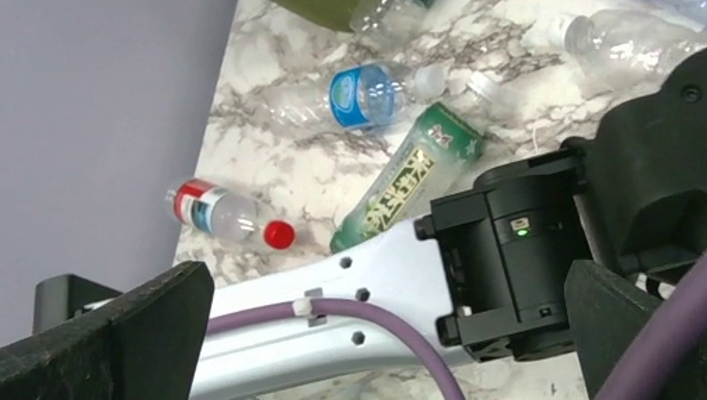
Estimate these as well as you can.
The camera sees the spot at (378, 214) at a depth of 56.2 cm.
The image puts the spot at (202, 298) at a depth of 14.7 cm.
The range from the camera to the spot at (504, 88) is 56.7 cm.
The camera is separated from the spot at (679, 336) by 8.4 cm.
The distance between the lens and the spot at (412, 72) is 65.5 cm.
